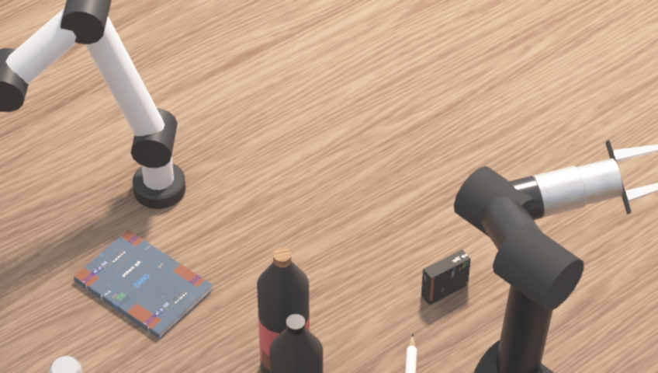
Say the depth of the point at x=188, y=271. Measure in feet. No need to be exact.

10 ft.

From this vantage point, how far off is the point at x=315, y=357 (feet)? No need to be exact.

9 ft.

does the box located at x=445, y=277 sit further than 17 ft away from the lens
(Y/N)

N.

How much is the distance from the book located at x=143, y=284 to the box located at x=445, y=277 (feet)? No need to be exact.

2 ft.

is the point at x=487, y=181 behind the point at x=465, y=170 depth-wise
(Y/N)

N.

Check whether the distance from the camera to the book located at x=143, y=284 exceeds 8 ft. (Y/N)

Y.

